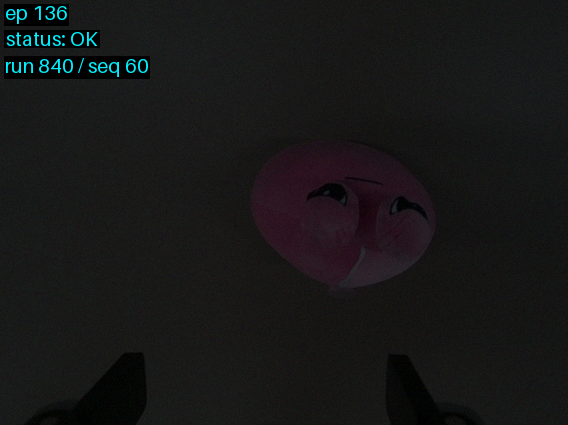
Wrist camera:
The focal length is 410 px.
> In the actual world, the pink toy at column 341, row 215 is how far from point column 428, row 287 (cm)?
Estimated: 28.3 cm.
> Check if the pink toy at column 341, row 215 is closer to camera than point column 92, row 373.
Yes
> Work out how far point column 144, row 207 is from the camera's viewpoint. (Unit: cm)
Approximately 51.1 cm.
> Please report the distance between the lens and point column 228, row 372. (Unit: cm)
Point column 228, row 372 sits about 58.0 cm away.
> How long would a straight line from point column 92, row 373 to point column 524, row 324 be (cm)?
~61.2 cm
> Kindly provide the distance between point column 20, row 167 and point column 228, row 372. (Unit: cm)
About 38.2 cm apart.
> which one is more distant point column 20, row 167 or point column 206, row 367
Point column 206, row 367 is further away.
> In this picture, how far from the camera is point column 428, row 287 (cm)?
About 53.2 cm from the camera.
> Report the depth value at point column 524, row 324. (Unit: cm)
Close to 54.3 cm.
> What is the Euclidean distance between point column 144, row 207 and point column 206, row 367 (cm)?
Just about 24.6 cm.
